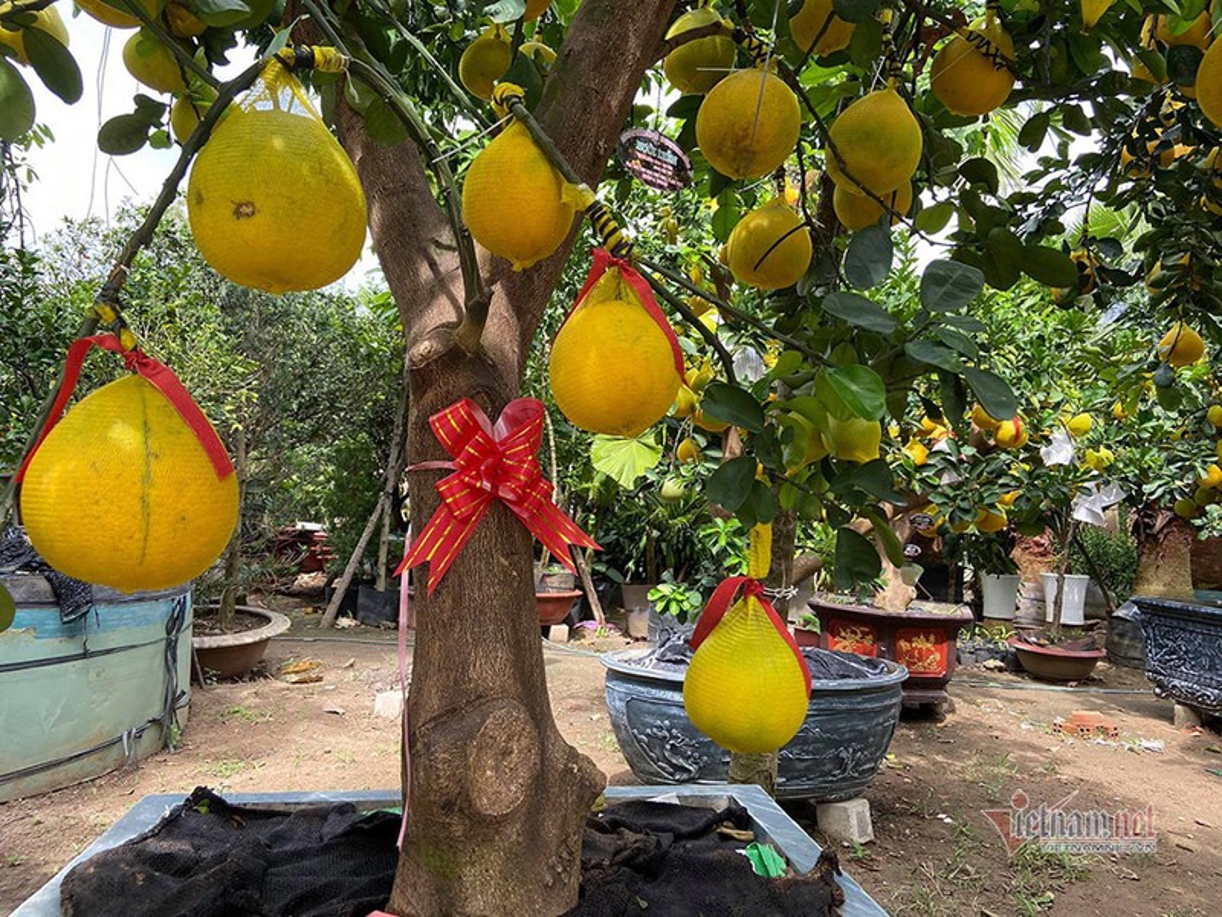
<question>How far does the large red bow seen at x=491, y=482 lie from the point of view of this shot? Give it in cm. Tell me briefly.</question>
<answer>It's 139.4 cm away.</answer>
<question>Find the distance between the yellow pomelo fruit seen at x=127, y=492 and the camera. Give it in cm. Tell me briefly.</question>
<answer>Around 93.4 cm.</answer>
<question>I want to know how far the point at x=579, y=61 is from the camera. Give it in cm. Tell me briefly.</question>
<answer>Close to 141.8 cm.</answer>
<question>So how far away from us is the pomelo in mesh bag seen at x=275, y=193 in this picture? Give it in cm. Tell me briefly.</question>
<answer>Roughly 92.7 cm from the viewpoint.</answer>
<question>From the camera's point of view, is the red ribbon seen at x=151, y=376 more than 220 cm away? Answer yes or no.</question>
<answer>No.</answer>
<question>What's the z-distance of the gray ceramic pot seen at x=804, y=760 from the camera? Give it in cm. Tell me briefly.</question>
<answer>Its depth is about 318.7 cm.</answer>
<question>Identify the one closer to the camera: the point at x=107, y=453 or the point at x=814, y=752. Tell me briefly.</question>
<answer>The point at x=107, y=453.</answer>
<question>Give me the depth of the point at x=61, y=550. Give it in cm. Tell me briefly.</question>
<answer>Approximately 93.2 cm.</answer>
